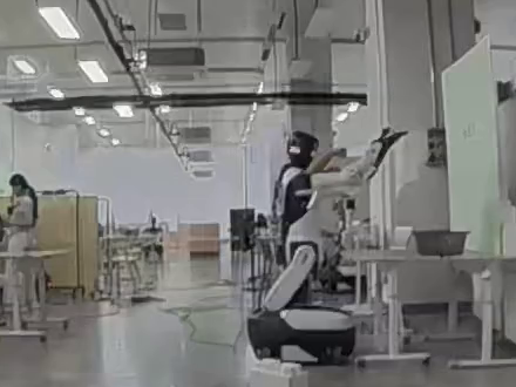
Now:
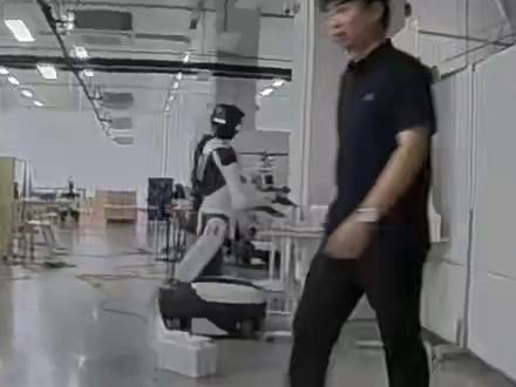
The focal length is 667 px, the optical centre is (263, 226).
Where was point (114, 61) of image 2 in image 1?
[189, 96]
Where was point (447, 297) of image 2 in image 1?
out of view
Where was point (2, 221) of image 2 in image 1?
[88, 258]
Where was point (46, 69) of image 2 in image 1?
[122, 108]
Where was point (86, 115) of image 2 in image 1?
[164, 151]
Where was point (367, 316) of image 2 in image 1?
[457, 335]
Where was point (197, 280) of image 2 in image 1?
[285, 308]
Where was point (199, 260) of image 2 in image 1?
[288, 289]
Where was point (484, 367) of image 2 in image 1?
out of view
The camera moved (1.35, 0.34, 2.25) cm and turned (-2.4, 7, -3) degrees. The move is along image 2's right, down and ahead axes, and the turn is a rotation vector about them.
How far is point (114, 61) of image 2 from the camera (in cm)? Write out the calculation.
In image 1: (189, 96)
Lens distortion: too large to triangulate
Depth by eye ≈ 746.2 cm
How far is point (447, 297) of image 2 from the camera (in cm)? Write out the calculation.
In image 1: out of view, so can't triangulate
Depth by eye ≈ 419.3 cm
